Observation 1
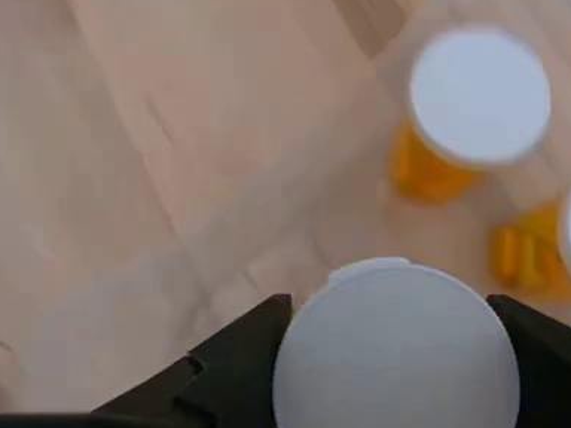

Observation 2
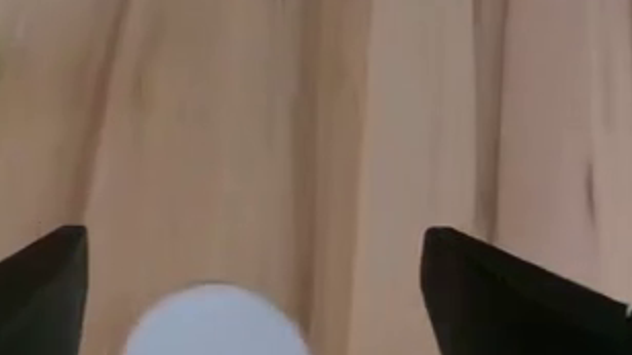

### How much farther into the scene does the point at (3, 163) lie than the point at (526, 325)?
12.5 cm

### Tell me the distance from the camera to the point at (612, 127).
28.5 cm

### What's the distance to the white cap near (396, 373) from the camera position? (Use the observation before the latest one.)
7.9 cm

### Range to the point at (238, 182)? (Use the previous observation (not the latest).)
21.6 cm

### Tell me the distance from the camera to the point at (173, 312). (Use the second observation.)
15.1 cm

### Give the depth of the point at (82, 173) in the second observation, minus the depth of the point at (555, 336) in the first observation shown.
14.1 cm

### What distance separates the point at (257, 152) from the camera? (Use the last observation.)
23.8 cm

